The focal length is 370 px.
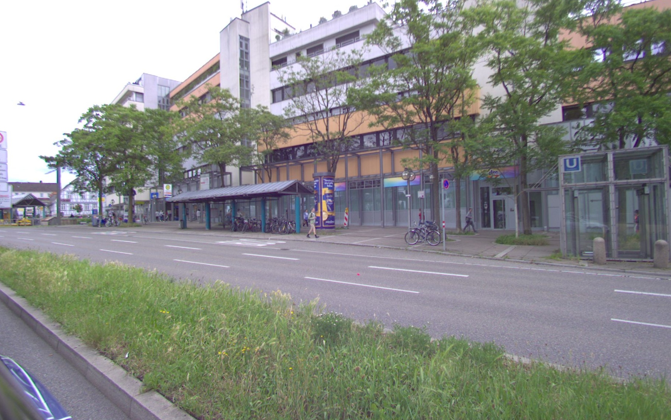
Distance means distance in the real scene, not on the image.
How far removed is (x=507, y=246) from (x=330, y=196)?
11885mm

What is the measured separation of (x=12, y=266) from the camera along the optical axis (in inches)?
319

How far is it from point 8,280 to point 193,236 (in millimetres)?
20435

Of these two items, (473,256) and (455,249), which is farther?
(455,249)

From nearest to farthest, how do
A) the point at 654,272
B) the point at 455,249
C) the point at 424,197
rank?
the point at 654,272 < the point at 455,249 < the point at 424,197

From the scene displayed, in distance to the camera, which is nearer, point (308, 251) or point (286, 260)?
point (286, 260)

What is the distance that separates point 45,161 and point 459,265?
45.5 meters

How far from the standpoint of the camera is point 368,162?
3325cm

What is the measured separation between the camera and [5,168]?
11.9 meters

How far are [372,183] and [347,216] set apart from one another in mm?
3453

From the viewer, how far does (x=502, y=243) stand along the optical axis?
17932 millimetres

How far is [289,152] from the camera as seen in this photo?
4328 cm

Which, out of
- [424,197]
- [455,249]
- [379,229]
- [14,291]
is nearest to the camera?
[14,291]

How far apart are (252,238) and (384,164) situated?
46.1ft

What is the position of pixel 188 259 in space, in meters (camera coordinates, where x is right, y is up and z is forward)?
(-5.30, -1.73, 13.06)

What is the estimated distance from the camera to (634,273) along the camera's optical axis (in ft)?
34.1

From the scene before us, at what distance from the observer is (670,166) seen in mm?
11222

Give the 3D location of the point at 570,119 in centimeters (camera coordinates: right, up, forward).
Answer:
(1890, 708, 2998)

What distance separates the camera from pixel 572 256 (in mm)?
12420

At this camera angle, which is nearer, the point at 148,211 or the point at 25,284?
the point at 25,284

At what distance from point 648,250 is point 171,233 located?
29740 millimetres

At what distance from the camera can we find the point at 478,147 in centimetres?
1632

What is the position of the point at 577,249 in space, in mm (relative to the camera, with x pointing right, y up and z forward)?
(8407, -1355, 13039)
